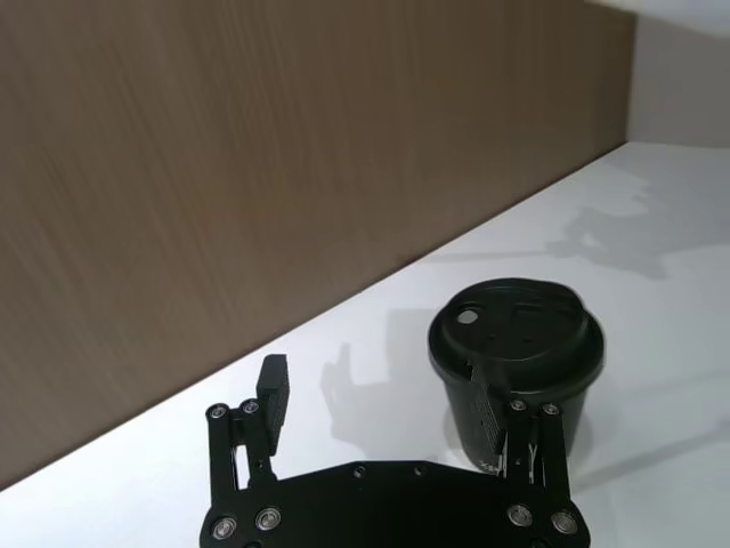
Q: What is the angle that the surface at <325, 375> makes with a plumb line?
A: 90°.
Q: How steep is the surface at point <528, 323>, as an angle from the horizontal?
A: 5°.
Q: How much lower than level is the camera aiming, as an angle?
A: 29°.
